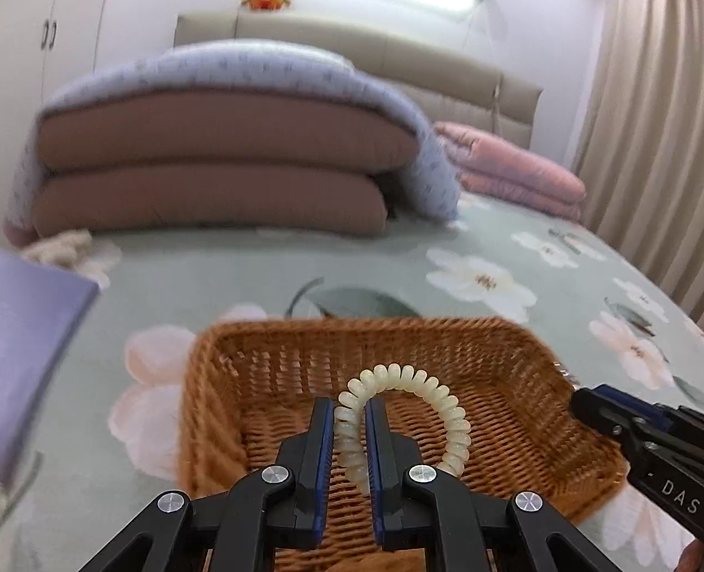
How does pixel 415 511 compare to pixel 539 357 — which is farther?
pixel 539 357

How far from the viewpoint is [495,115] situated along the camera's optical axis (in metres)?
1.56

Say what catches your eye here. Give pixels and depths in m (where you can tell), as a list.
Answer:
- cream spiral coil bracelet (439,400)
- brown wicker basket (227,377): 0.216 m
- blue quilt (239,66): 0.405 m

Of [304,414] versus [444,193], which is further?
[444,193]

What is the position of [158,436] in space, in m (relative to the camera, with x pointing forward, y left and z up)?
(0.200, 0.141, -0.105)

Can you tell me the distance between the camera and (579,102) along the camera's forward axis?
1686 millimetres

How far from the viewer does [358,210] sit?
1.797ft

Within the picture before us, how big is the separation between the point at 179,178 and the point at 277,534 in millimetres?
501

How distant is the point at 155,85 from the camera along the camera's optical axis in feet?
1.22

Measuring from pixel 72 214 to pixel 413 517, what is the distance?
0.59 metres

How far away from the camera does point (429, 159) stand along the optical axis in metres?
0.58

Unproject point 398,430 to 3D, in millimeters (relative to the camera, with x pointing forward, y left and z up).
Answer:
(239, -35, -108)

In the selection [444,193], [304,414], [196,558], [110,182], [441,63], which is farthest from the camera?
[441,63]

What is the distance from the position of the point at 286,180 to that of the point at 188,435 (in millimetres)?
427

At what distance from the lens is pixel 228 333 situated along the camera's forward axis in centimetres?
21.9

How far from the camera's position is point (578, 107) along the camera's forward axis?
67.24 inches

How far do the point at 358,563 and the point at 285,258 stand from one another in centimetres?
38.5

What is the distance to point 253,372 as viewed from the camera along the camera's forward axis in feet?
0.76
